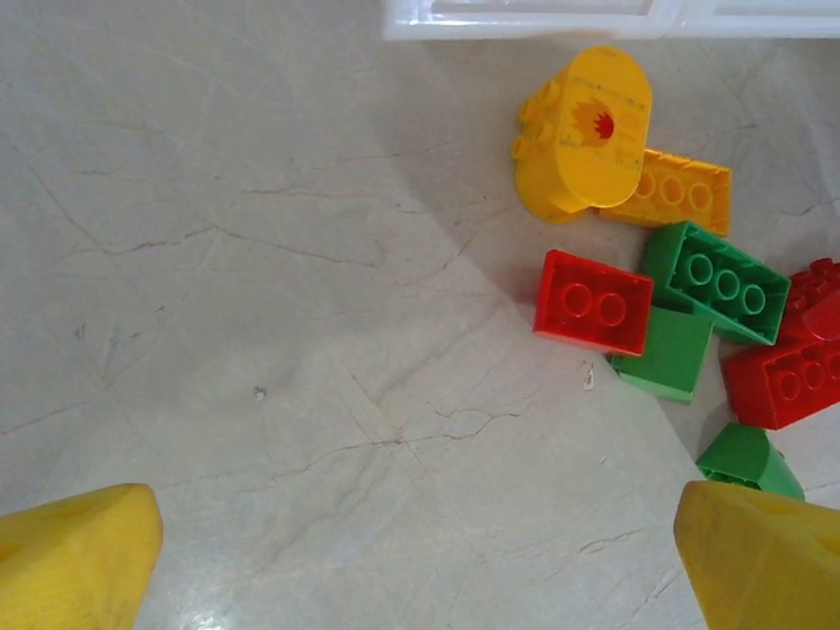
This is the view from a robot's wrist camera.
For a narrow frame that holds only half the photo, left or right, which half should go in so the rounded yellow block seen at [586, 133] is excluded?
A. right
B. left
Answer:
B
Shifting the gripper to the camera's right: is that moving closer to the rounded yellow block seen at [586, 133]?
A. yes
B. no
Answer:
A
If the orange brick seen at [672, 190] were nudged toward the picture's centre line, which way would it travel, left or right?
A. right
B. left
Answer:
B
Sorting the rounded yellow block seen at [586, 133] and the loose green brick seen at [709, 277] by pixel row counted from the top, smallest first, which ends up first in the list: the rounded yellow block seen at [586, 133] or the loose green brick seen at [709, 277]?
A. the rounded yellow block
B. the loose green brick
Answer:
A
